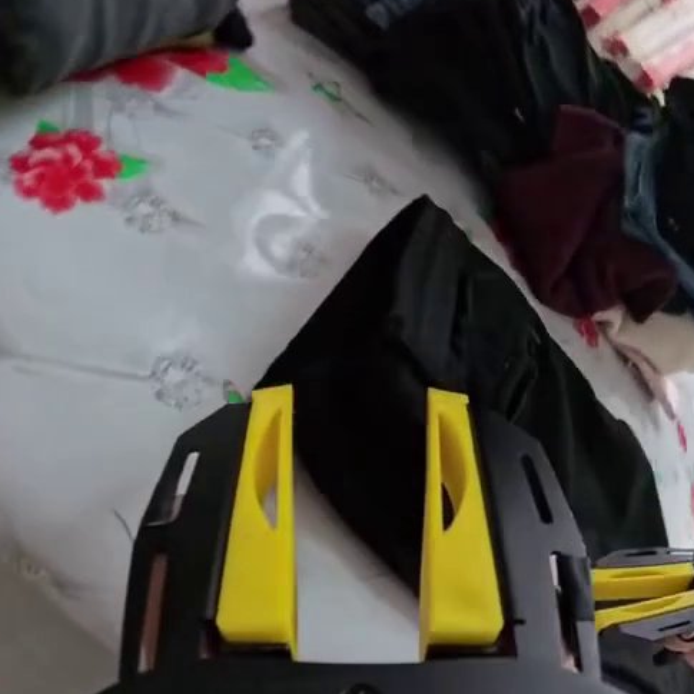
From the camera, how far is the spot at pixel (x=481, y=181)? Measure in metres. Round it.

The camera is 0.48 metres from the spot at pixel (x=481, y=181).

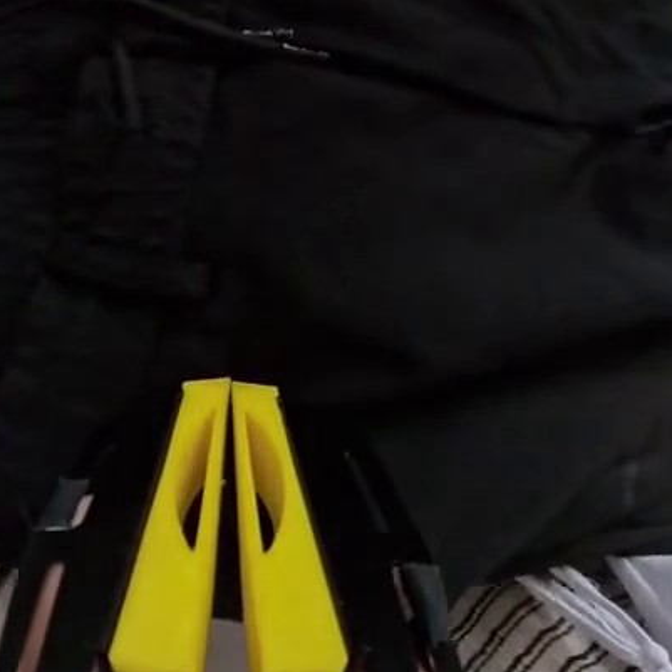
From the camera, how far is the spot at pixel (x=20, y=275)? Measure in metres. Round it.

The camera is 0.15 metres from the spot at pixel (x=20, y=275).

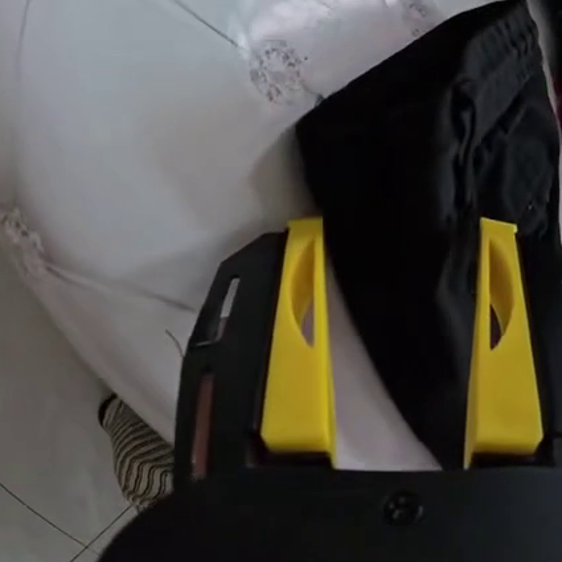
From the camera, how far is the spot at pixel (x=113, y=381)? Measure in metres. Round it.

The camera is 0.14 metres from the spot at pixel (x=113, y=381).

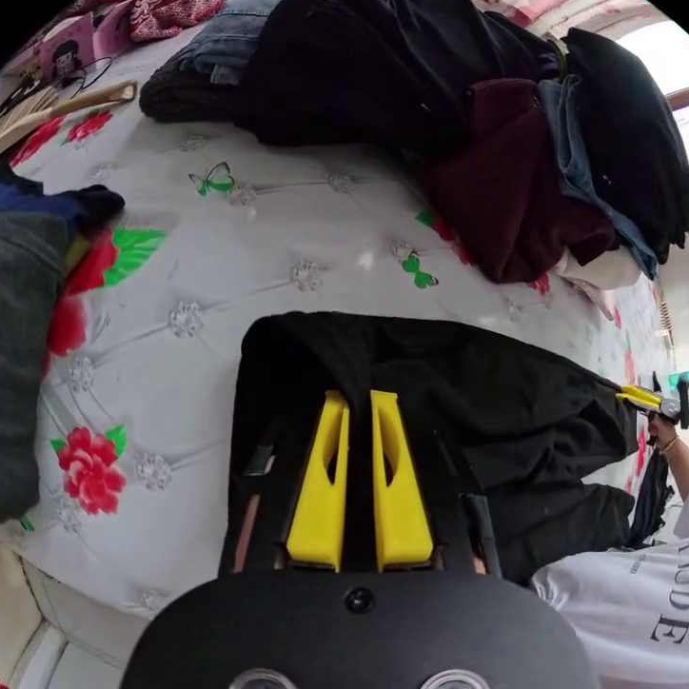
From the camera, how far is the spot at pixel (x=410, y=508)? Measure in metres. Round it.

The camera is 0.06 metres from the spot at pixel (x=410, y=508).

